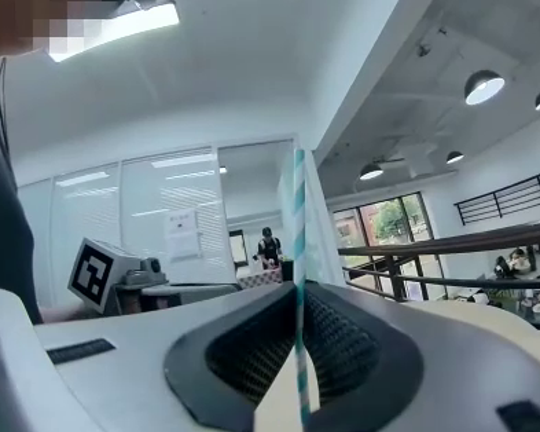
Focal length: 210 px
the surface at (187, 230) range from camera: 208.5cm
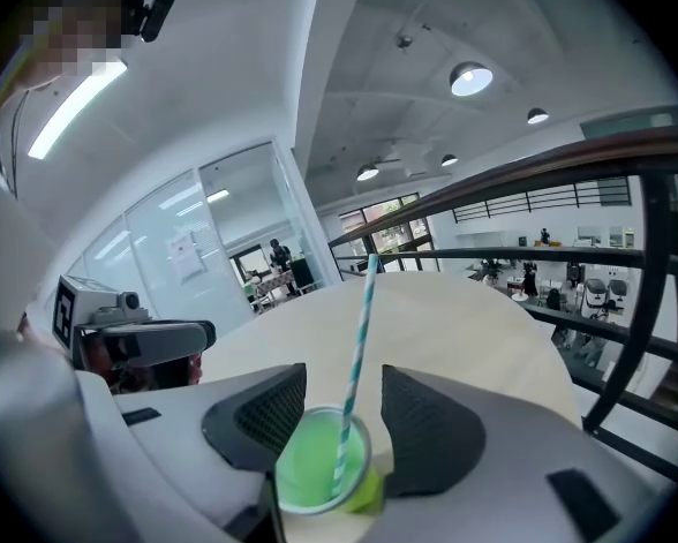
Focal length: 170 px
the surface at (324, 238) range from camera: 193.8cm
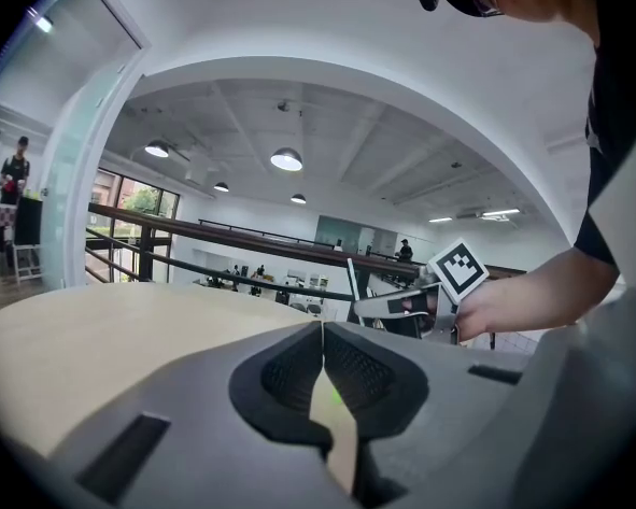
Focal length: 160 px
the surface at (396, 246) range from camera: 688.1cm
